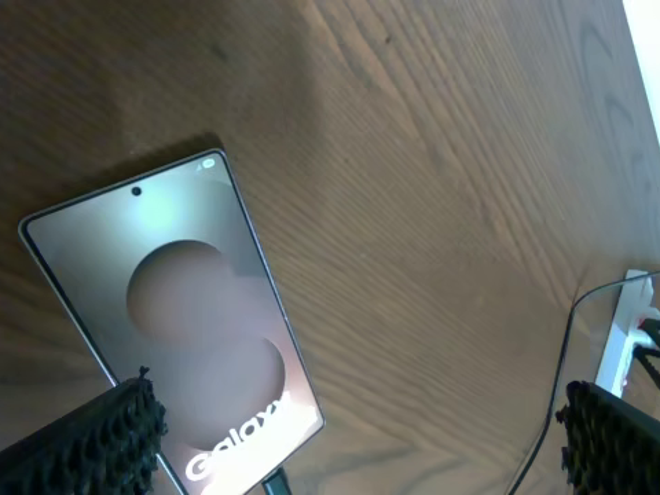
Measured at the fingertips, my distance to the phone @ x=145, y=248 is 0.119 m.
